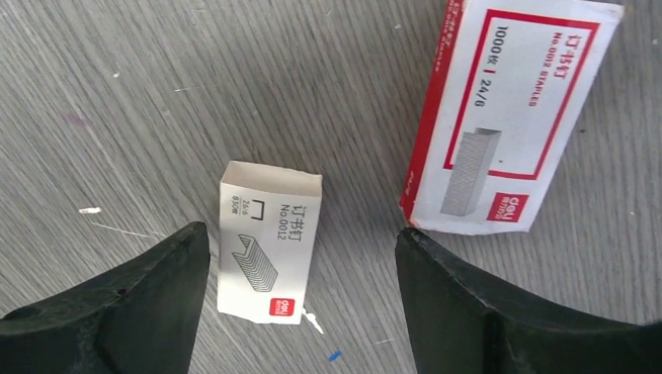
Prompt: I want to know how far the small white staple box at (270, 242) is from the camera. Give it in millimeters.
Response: 139 mm

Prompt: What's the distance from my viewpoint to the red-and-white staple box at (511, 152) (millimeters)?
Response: 121 mm

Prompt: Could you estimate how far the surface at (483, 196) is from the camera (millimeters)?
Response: 128 mm

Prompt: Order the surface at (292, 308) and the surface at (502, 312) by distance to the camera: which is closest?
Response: the surface at (502, 312)

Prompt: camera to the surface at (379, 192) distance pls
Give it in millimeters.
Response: 148 mm

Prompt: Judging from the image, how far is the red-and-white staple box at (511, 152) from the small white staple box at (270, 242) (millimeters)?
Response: 75 mm

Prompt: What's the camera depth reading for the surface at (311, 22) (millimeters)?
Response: 121 mm

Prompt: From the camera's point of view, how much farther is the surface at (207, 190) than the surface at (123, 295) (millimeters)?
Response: 66 mm

